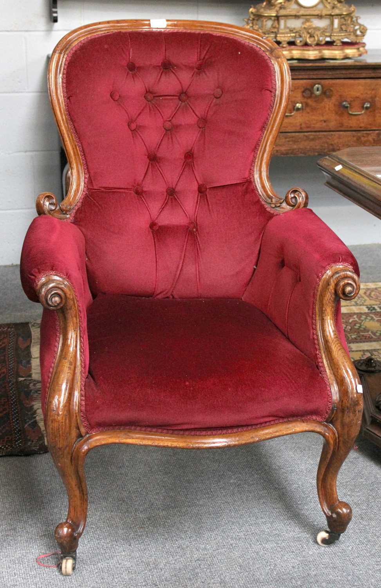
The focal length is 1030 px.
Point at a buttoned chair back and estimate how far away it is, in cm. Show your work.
Pixel: (170, 158)
Edges: (163, 31), (175, 295)
Size in pixels = sqrt((175 - 163)^2 + (295 - 31)^2) = 264 px
Physical size: about 62.9 cm
Depth = focal length * physical size / size in pixels = 1030 * 62.9 / 264 = 245.4 cm
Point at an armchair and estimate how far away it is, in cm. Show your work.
Pixel: (181, 259)
Edges: (144, 20), (321, 543)
Size in pixels = sqrt((321 - 144)^2 + (543 - 20)^2) = 552 px
Physical size: about 126.8 cm
Depth = focal length * physical size / size in pixels = 1030 * 126.8 / 552 = 236.6 cm
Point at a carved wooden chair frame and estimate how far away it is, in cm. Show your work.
Pixel: (69, 349)
Edges: (147, 24), (324, 543)
Size in pixels = sqrt((324 - 147)^2 + (543 - 24)^2) = 548 px
Physical size: about 110.5 cm
Depth = focal length * physical size / size in pixels = 1030 * 110.5 / 548 = 207.7 cm
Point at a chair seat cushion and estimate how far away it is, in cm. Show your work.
Pixel: (194, 368)
Edges: (90, 356), (325, 384)
Size in pixels = sqrt((325 - 90)^2 + (384 - 356)^2) = 237 px
Physical size: about 47.5 cm
Depth = focal length * physical size / size in pixels = 1030 * 47.5 / 237 = 206.4 cm
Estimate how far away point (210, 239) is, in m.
2.481
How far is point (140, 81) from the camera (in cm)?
245.9
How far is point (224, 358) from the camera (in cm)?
208.1
